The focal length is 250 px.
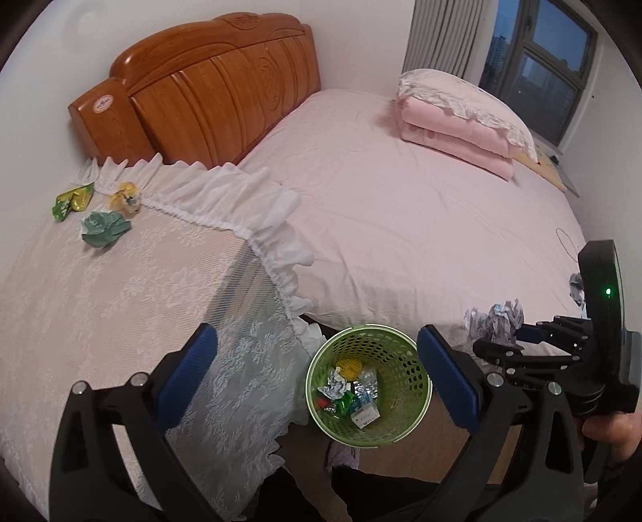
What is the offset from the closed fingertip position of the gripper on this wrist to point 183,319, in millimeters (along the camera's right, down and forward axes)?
(-129, 22, 81)

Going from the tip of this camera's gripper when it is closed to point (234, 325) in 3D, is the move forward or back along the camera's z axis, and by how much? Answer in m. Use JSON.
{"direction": "forward", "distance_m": 0.138}

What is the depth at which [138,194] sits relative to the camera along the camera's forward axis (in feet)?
0.962

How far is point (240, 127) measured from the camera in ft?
2.581

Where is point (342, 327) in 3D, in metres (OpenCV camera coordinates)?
(0.067, 0.170, 0.620)

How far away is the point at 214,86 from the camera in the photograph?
0.600 metres

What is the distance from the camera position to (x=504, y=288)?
60.2cm

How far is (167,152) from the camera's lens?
52.1 centimetres

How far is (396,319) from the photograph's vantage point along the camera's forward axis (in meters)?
0.583

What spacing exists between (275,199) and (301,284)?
1.135 ft

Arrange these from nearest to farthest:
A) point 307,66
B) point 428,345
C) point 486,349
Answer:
point 428,345 → point 486,349 → point 307,66

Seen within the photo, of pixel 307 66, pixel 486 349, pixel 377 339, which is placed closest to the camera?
pixel 486 349

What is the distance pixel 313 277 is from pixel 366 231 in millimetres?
207

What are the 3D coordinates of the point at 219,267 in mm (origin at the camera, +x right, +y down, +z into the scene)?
(-101, 6, 244)

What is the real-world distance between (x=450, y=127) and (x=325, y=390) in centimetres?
113.7

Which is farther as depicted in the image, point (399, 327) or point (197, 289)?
point (399, 327)

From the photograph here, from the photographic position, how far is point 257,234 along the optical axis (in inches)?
10.92

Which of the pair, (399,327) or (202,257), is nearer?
(202,257)

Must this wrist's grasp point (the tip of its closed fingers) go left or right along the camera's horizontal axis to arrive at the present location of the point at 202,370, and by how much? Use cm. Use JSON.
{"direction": "left", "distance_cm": 5.0}

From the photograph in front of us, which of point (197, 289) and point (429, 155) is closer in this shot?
point (197, 289)

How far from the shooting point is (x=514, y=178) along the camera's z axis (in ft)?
3.270

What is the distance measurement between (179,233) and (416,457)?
1.156m

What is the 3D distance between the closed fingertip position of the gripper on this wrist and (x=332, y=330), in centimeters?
55.4

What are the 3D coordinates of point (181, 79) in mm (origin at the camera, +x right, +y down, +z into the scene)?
(-390, -526, 487)

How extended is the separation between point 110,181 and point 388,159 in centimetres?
94.7

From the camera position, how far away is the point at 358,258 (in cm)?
64.2

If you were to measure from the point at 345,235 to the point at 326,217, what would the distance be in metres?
0.085
